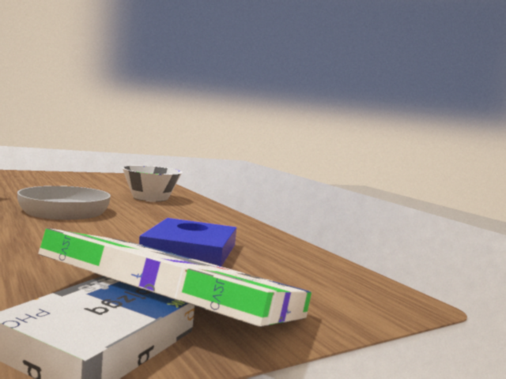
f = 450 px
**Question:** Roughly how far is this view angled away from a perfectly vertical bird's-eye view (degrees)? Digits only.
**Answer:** 81

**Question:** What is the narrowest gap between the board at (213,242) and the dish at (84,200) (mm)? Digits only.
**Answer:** 87

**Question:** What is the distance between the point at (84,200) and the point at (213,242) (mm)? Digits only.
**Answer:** 236

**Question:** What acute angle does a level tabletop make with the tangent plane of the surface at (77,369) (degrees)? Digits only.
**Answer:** 90

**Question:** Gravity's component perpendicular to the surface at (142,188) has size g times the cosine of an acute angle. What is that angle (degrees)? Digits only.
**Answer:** 66

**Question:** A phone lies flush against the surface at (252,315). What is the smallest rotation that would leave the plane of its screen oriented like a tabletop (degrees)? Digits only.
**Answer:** 73

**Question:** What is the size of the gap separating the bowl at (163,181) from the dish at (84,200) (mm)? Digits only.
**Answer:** 58

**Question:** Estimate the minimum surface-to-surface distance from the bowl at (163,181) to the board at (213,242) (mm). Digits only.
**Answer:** 150

